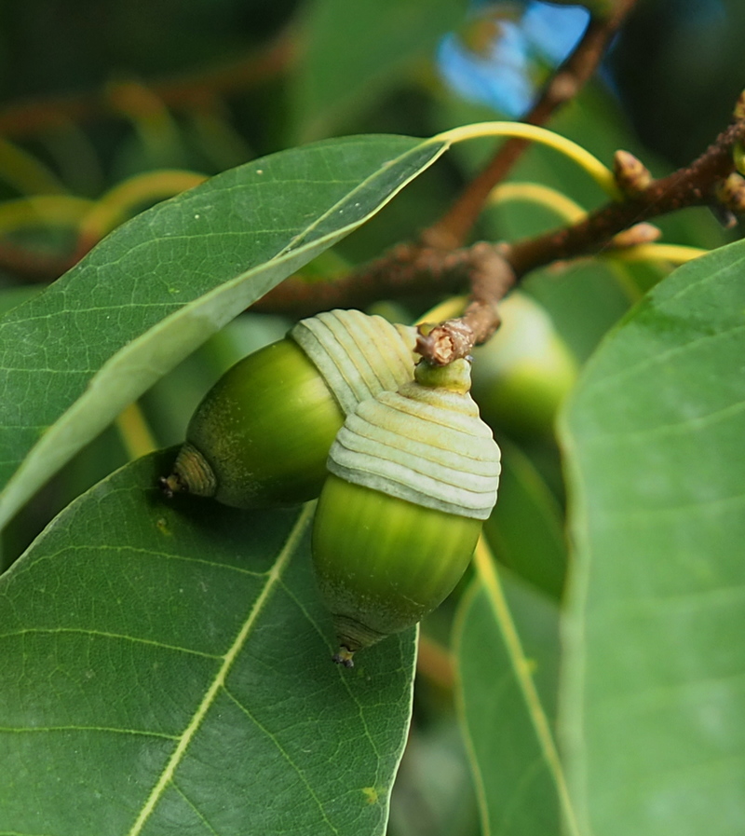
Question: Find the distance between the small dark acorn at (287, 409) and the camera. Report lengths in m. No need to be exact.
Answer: 0.12 m

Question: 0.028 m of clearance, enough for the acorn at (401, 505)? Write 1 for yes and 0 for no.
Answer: 1

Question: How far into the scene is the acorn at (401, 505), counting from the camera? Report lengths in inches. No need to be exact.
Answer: 5 in

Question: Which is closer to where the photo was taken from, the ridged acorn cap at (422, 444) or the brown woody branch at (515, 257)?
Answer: The ridged acorn cap

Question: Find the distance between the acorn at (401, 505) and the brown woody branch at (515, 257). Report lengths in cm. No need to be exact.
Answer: 5 cm

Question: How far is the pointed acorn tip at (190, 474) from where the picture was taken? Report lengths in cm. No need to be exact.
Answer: 12 cm

